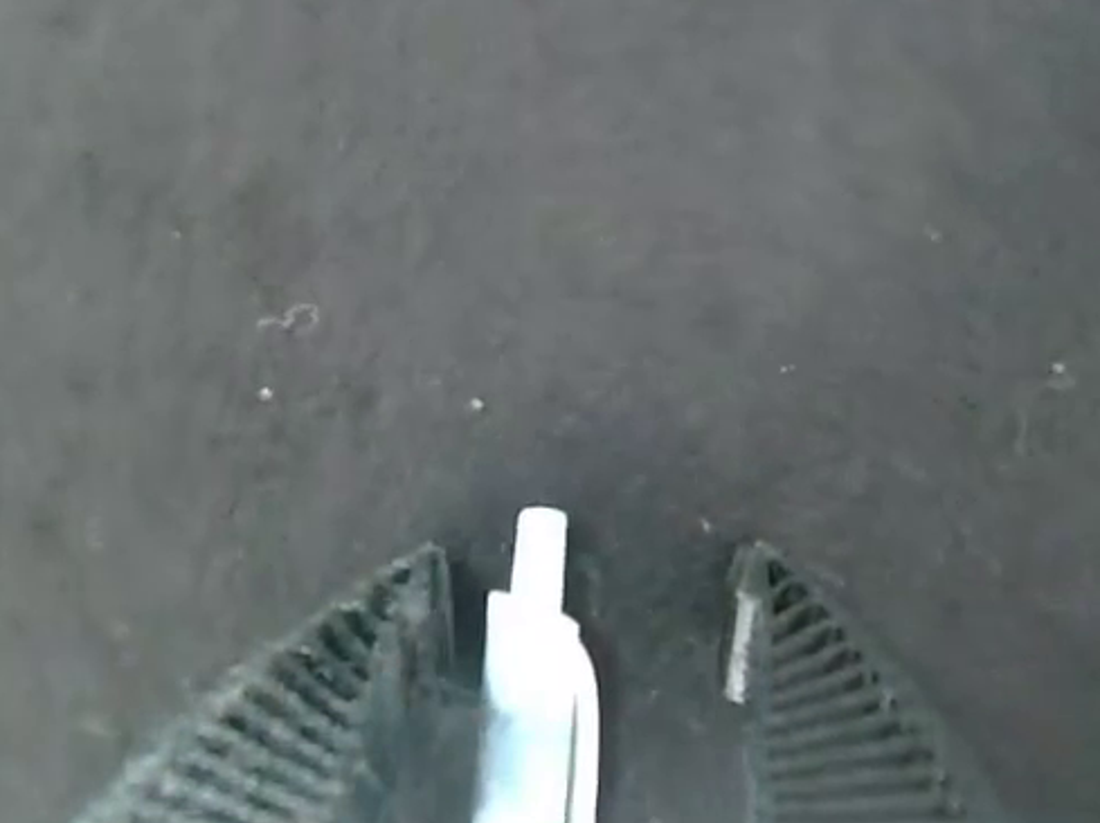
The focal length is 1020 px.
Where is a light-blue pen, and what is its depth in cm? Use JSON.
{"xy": [538, 725], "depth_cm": 12.0}
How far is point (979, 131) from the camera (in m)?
0.12
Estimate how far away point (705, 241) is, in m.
0.12
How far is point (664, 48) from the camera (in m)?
0.12
